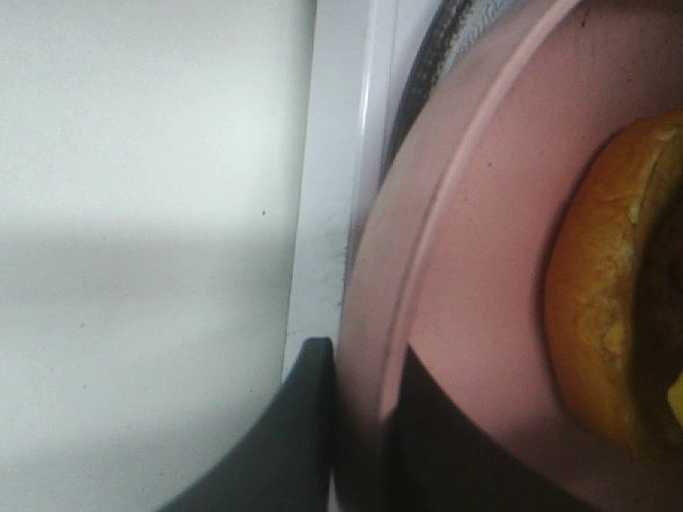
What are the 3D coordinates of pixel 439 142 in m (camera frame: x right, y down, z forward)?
(0.017, -0.020, 0.096)

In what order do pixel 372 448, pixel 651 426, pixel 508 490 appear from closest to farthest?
1. pixel 508 490
2. pixel 372 448
3. pixel 651 426

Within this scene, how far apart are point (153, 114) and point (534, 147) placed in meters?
0.104

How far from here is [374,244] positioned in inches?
3.95

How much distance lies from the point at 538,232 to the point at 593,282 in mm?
19

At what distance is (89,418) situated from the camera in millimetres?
161

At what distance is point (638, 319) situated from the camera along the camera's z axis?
137 millimetres

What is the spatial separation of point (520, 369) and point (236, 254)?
90mm

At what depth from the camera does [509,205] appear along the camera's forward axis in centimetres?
14.1

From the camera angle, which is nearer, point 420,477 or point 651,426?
point 420,477

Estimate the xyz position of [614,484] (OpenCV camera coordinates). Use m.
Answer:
(0.080, 0.067, 0.168)

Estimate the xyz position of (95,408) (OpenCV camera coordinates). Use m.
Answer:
(-0.070, 0.043, 0.162)

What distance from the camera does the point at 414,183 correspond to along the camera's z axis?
0.315 ft

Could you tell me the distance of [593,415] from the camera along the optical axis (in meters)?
0.143

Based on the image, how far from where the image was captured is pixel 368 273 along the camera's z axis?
0.098m

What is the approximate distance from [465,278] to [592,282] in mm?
32

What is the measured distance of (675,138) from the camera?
14.1 cm

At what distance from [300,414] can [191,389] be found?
102 mm

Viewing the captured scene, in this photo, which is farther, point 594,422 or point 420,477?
point 594,422

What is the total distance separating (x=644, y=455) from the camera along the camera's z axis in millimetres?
135

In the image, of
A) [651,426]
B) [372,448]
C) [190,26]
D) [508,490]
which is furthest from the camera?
[190,26]
